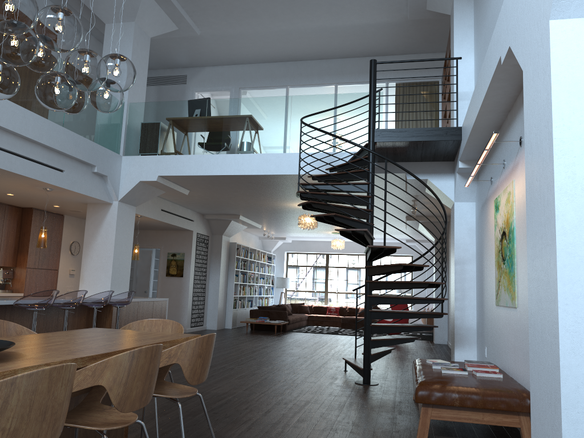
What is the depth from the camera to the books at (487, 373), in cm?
453.1
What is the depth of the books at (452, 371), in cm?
461.8
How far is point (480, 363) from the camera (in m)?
5.133
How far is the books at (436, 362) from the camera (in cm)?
520.6
